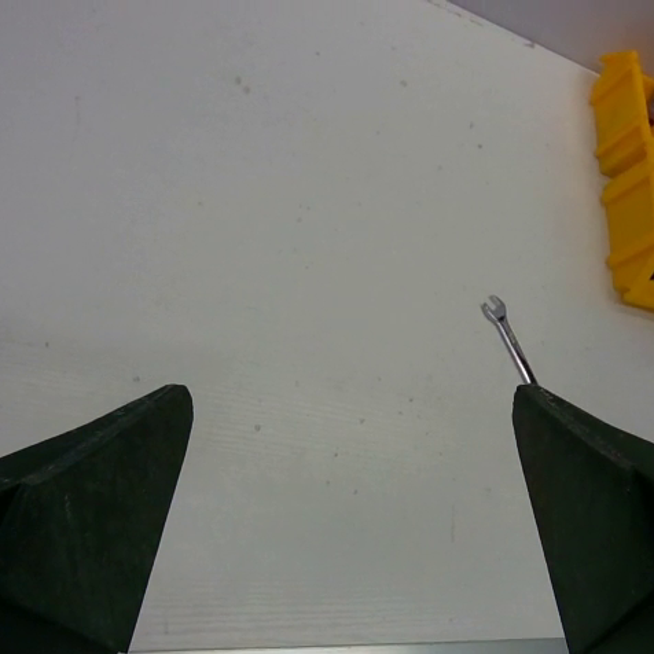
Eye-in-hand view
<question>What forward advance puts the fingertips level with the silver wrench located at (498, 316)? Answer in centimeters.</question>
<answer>26.6 cm</answer>
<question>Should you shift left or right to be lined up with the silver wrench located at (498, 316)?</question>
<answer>right</answer>
